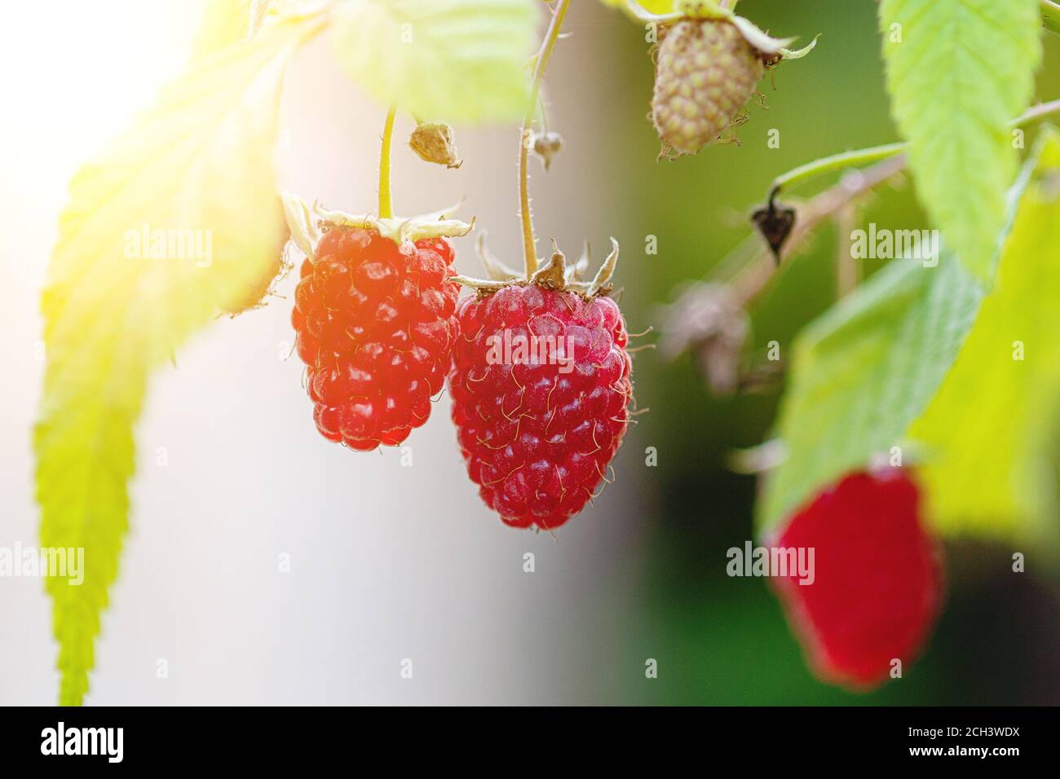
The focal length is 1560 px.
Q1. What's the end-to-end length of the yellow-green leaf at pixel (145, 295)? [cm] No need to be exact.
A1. 7

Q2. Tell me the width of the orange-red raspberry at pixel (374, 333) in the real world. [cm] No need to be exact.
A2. 2

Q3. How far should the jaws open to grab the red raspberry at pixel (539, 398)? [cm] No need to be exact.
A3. 2

